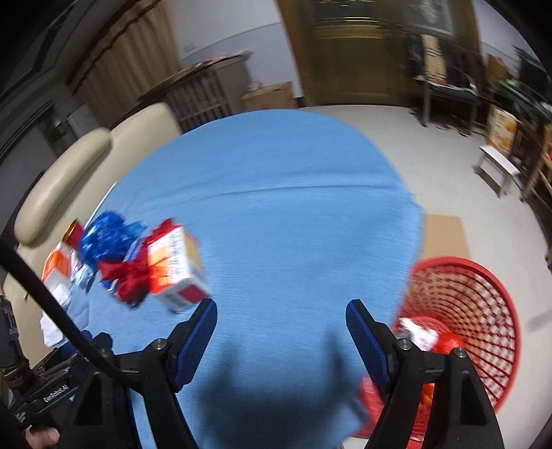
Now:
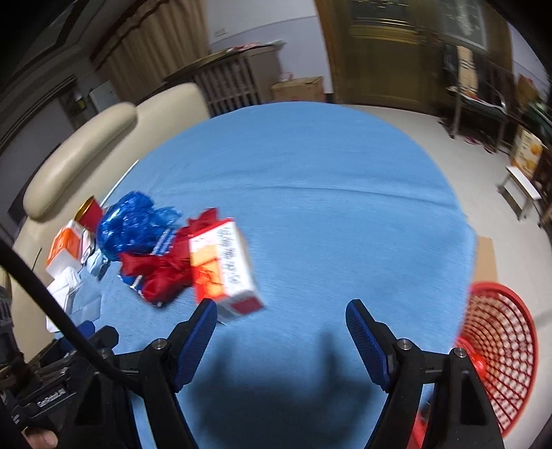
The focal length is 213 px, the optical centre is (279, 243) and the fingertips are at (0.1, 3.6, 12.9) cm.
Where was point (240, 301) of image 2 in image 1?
[183, 288]
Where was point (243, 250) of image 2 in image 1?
[187, 248]
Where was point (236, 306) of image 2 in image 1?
[182, 294]
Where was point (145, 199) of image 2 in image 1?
[116, 217]
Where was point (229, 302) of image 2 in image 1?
[174, 290]
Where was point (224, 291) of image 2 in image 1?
[169, 281]
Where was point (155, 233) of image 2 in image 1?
[126, 244]
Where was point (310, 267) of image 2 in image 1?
[248, 259]
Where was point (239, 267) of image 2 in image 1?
[181, 261]
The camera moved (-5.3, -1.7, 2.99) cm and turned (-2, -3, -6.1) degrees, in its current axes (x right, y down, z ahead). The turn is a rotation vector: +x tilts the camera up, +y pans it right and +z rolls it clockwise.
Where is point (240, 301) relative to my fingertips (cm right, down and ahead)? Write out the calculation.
Same point in image 1: (183, 288)
Lens distortion: too large to triangulate
Estimated depth: about 15.9 cm
Right of the camera: about -3.0 cm
Down from the camera: about 4.5 cm
Offset = (right, down, depth) - fingertips = (-3.0, 4.5, 15.9) - (0.1, 3.6, 12.9) = (-3.1, 0.9, 3.0) cm
Between the fingers? no
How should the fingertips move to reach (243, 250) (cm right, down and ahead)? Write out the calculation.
Same point in image 1: (187, 248)
Lens distortion: too large to triangulate
Estimated depth: about 17.6 cm
Right of the camera = (x - centre x) * depth / focal length = (243 - 279) * 17.6 / 213 = -3.0 cm
Down from the camera = (y - centre y) * depth / focal length = (250 - 243) * 17.6 / 213 = 0.6 cm
Offset = (right, down, depth) - fingertips = (-3.0, 0.6, 17.6) - (0.1, 3.6, 12.9) = (-3.1, -3.0, 4.7) cm
Between the fingers? no
